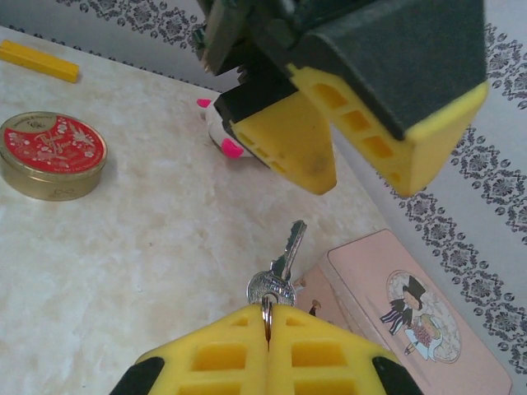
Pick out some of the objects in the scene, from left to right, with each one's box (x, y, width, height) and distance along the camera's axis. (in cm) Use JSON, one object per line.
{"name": "red gold round tin", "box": [0, 112, 107, 90], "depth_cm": 32.1}
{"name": "yellow block", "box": [0, 40, 79, 43], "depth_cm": 42.9}
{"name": "yellow block", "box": [231, 92, 106, 102], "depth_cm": 17.5}
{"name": "yellow block", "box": [288, 65, 200, 132], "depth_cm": 9.5}
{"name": "pink box", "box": [295, 230, 216, 165], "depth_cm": 37.8}

